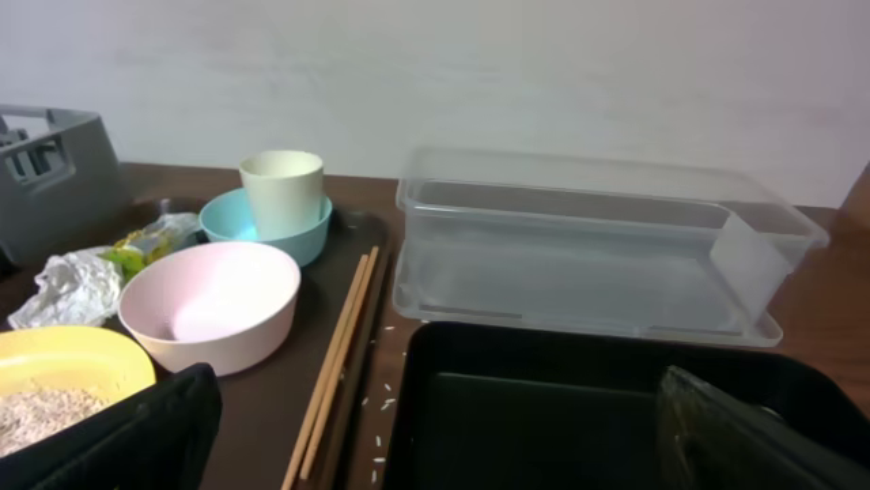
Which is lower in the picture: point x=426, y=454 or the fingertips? point x=426, y=454
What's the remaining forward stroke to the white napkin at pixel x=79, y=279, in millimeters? 228 millimeters
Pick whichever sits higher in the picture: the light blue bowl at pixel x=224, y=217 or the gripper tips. the light blue bowl at pixel x=224, y=217
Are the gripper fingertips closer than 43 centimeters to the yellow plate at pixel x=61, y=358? yep
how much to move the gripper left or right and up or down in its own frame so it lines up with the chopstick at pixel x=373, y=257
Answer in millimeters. left by 58 millimeters, then down by 120 millimeters
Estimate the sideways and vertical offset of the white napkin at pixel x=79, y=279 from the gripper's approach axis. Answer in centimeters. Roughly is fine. left by 28 centimeters, then down by 10 centimeters
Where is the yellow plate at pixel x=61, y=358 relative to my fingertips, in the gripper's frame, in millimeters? left by 254 millimeters, then down by 125 millimeters, then forward by 165 millimeters
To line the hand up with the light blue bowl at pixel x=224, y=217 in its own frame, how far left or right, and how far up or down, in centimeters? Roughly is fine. left by 20 centimeters, then down by 8 centimeters
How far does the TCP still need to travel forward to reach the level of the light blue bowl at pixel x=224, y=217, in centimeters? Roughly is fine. 32 centimeters
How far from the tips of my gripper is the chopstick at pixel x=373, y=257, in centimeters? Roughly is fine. 34 centimeters
